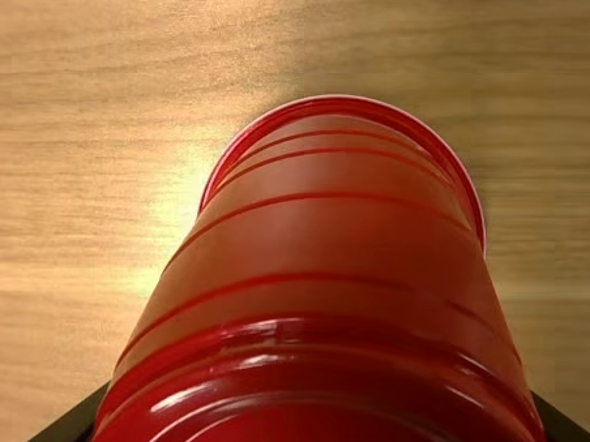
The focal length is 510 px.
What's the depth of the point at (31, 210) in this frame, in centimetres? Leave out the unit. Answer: 18.3
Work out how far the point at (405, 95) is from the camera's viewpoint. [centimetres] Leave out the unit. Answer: 16.1
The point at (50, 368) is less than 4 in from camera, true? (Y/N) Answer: N
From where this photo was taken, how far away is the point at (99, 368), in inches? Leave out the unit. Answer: 7.9
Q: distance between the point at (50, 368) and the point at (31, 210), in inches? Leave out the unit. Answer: 2.5
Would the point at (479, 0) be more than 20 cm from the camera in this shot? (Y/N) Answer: N
